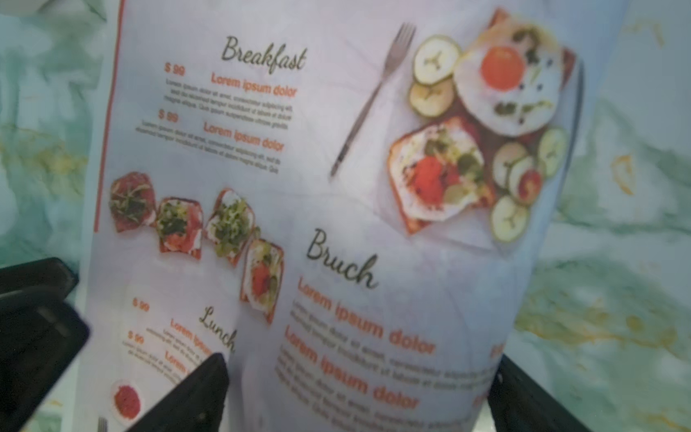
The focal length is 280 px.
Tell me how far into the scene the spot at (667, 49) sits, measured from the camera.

8.2 cm

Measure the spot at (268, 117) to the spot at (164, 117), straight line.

4.9 cm

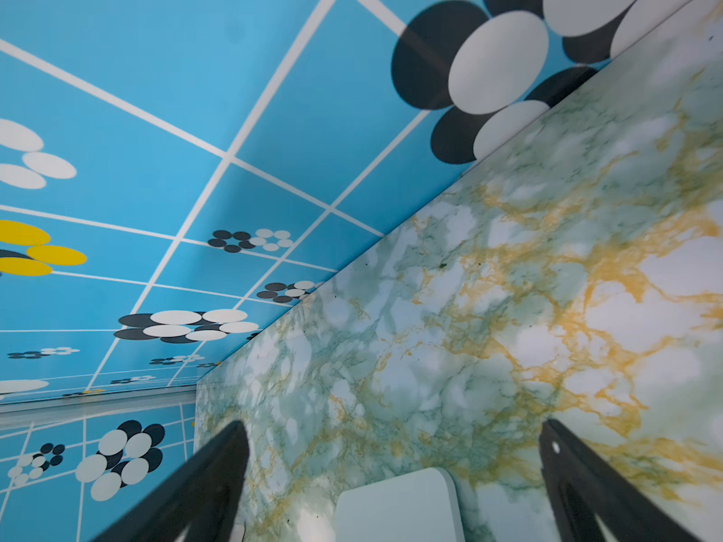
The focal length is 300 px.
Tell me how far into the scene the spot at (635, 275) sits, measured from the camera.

14.4 cm

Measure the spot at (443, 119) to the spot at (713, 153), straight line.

13.6 cm

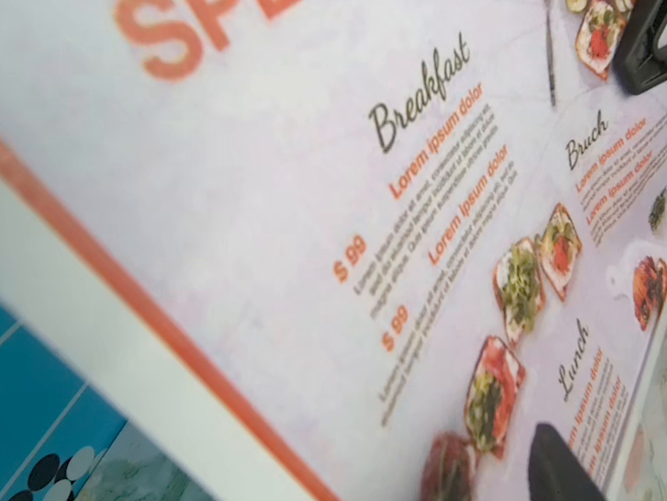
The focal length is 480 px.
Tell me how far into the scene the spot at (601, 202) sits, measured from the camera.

15.0 cm

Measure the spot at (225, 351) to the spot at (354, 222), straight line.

2.9 cm

